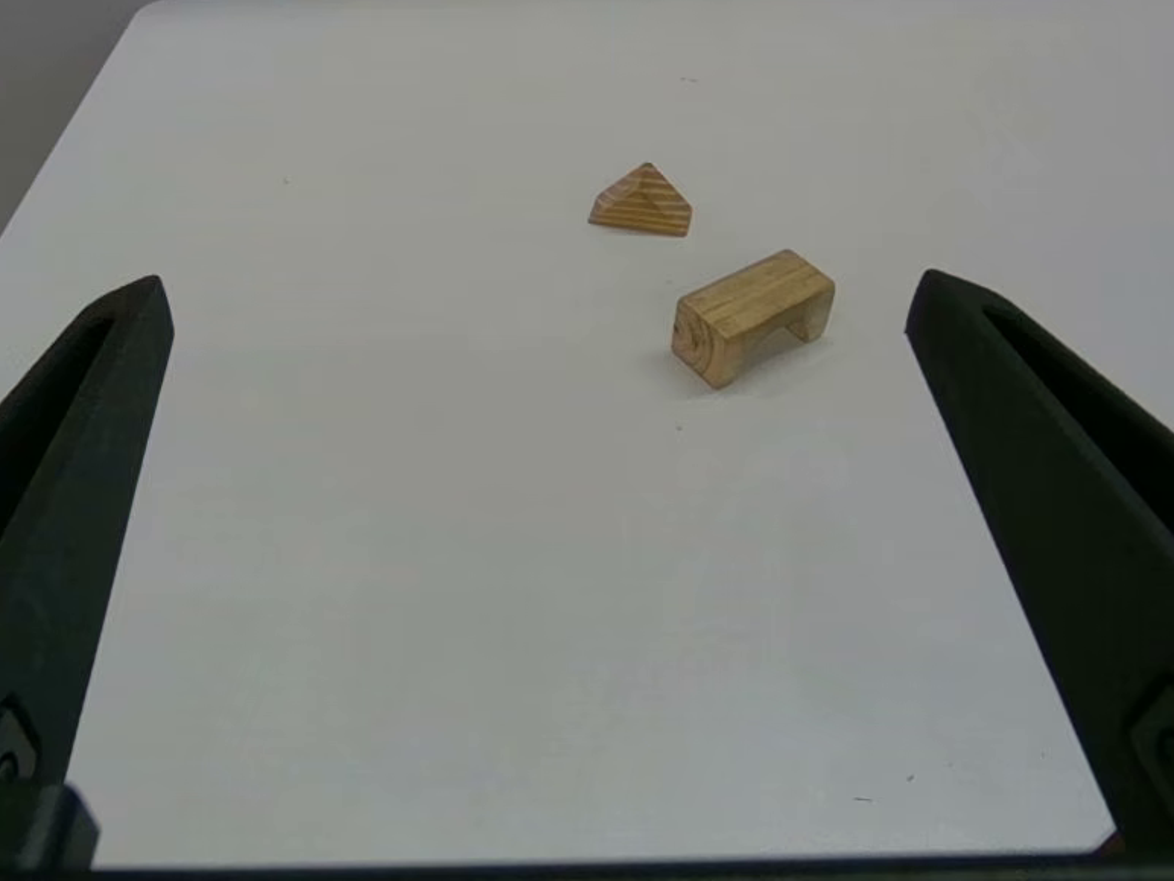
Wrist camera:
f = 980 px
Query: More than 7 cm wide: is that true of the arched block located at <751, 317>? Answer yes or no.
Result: No
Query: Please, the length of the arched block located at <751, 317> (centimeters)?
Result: I'd say 6.8 cm.
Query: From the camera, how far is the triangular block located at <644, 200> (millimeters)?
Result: Depth: 480 mm.
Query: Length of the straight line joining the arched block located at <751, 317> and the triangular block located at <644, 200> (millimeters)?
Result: Looks like 114 mm.
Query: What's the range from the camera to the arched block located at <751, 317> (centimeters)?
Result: Roughly 38.6 cm from the viewpoint.
